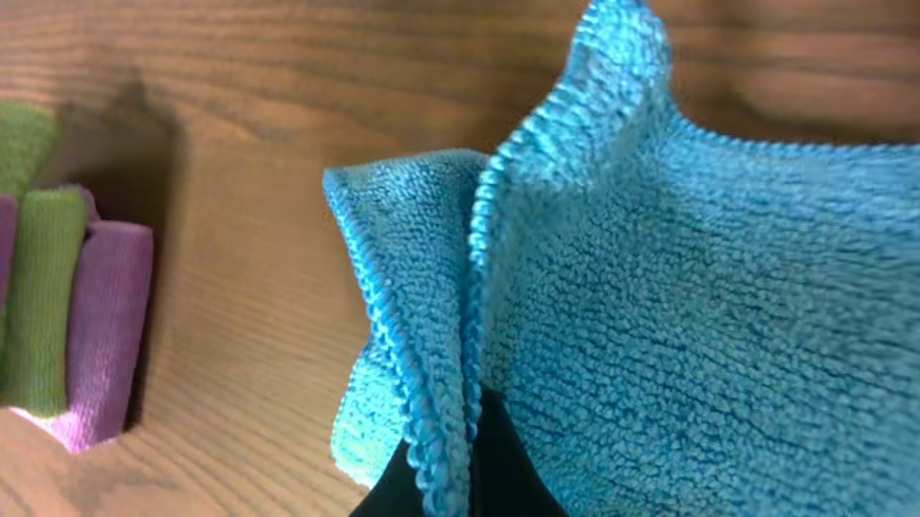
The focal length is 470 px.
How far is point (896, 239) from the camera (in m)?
0.100
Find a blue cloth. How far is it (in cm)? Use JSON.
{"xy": [647, 272], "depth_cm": 12.0}
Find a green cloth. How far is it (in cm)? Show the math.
Pixel: (52, 208)
Opposite edges: (30, 410), (53, 192)
Apparent size = √((53 - 30)² + (410 - 192)²) = 219 px
Physical size ≈ 10.7 cm
Distance from the camera = focal length · physical size / apparent size = 470 · 10.7 / 219 = 23.0 cm
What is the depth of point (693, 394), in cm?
11.1
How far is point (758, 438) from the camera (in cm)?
10.4
